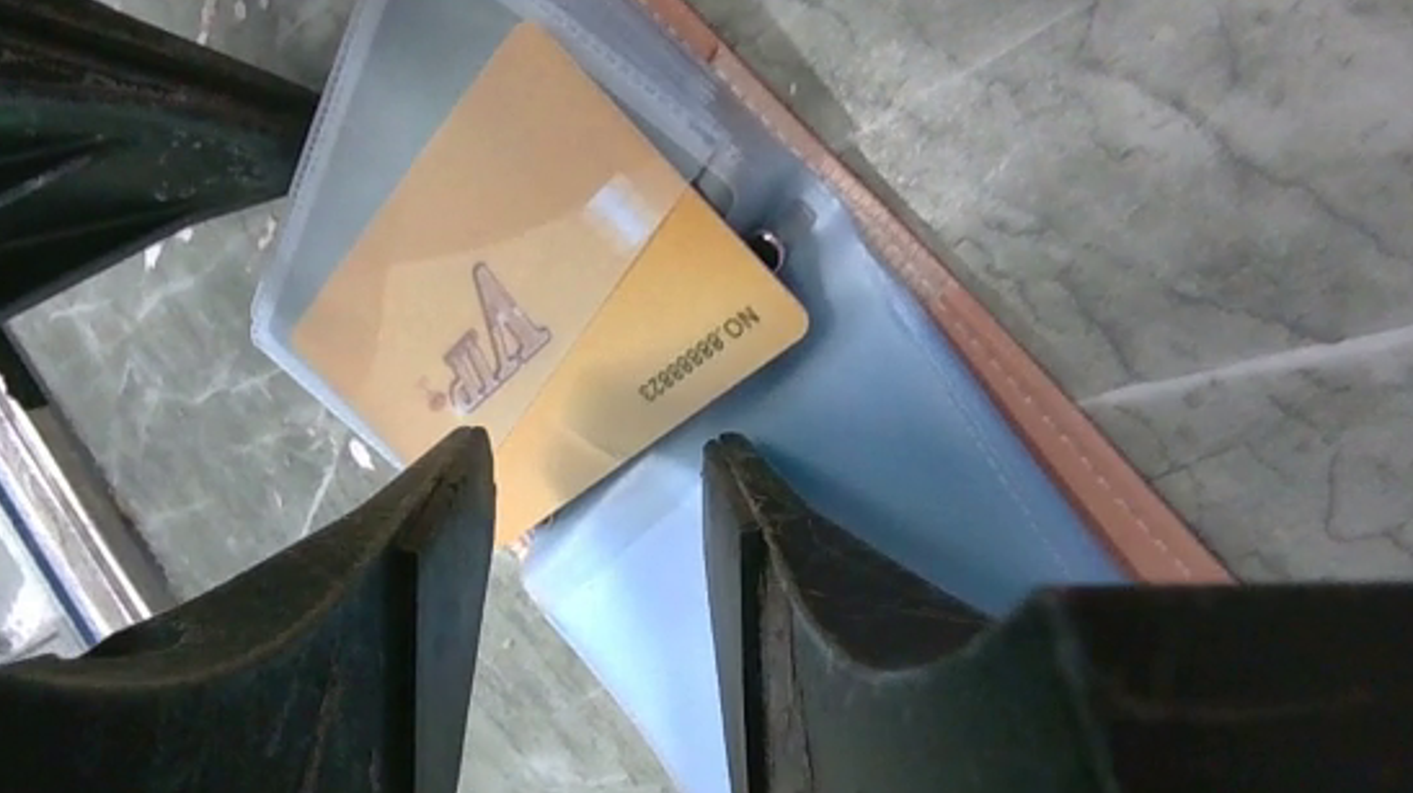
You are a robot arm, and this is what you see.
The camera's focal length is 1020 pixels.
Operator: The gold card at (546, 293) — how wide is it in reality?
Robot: 5.4cm
